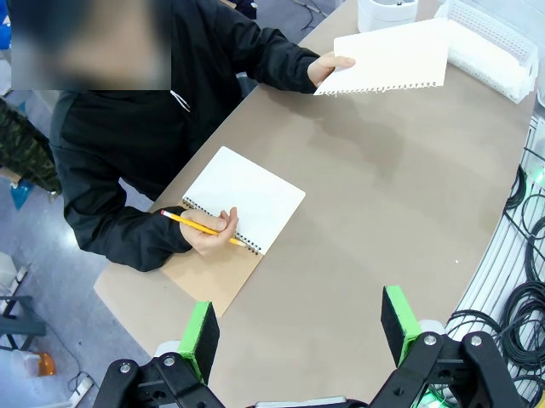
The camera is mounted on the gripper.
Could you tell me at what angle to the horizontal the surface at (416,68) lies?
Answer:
Roughly 32 degrees.
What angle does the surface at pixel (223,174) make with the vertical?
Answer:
Roughly 89 degrees.
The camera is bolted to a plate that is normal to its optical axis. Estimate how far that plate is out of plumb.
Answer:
Roughly 69 degrees.
